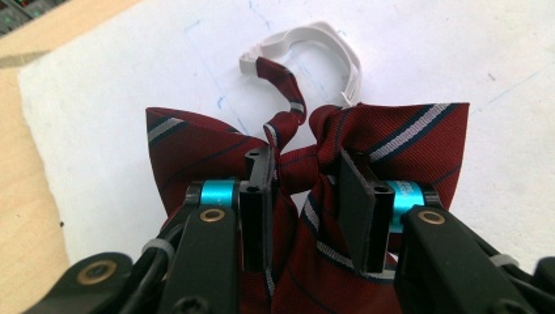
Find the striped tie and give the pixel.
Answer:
(418, 131)

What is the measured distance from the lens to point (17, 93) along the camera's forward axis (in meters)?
0.22

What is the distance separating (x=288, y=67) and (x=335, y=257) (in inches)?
5.24

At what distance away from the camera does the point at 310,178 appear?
0.357ft

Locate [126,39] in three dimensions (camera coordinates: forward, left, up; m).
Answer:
(0.211, 0.113, 0.087)

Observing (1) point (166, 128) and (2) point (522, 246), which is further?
(2) point (522, 246)

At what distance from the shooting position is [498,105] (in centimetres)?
16.5

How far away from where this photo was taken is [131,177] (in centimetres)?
18.0

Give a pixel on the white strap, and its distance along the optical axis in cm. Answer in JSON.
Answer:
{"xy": [327, 39], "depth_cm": 19.0}

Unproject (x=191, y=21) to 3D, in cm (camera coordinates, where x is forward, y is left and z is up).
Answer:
(20.8, 6.3, 10.0)

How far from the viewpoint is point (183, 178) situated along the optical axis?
0.11m

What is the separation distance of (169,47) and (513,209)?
0.24m

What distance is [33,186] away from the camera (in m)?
0.19

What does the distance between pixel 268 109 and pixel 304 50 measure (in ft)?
0.16

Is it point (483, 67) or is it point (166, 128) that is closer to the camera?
point (166, 128)

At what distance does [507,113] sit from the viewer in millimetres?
163

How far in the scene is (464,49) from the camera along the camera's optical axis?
0.580 ft

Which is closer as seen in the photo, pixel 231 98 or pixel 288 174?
pixel 288 174

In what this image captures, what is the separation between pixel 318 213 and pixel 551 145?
0.493ft
